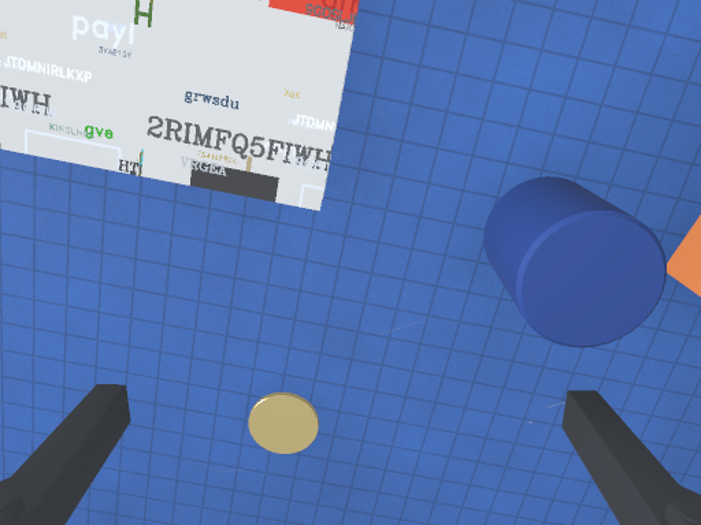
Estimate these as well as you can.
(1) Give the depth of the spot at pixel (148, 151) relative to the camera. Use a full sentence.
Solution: The camera is separated from the spot at pixel (148, 151) by 12.4cm.
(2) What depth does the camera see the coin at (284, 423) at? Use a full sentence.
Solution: The z-distance from the camera to the coin at (284, 423) is 16.3cm.
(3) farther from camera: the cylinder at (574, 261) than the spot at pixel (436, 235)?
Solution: no
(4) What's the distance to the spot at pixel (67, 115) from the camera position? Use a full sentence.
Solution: The estimated depth of the spot at pixel (67, 115) from the camera is 12.2cm.
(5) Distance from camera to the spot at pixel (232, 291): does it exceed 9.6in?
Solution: no
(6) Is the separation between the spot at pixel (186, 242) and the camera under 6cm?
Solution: no
